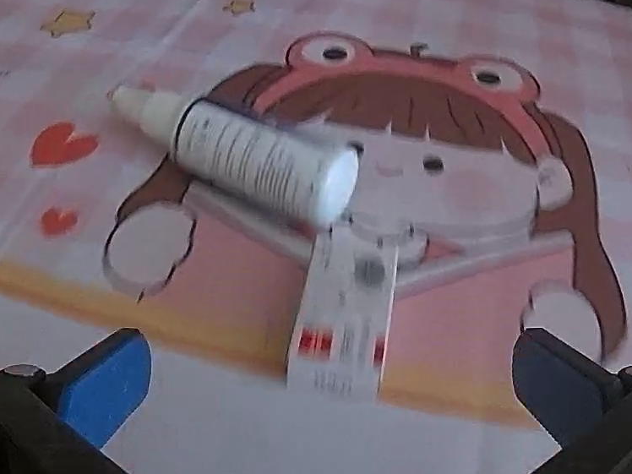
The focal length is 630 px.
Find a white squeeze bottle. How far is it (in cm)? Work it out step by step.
Position in the image: (258, 157)
Endpoints: (218, 188), (240, 114)
Size in pixels = sqrt((240 - 218)^2 + (188 - 114)^2) = 77 px
Real size ≈ 3.1 cm
Depth = focal length * real size / size in pixels = 630 * 3.1 / 77 = 25.4 cm
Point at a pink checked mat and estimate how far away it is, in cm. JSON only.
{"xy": [436, 5], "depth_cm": 39.9}
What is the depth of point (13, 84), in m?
0.316
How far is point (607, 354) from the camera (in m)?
0.210
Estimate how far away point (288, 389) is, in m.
0.197
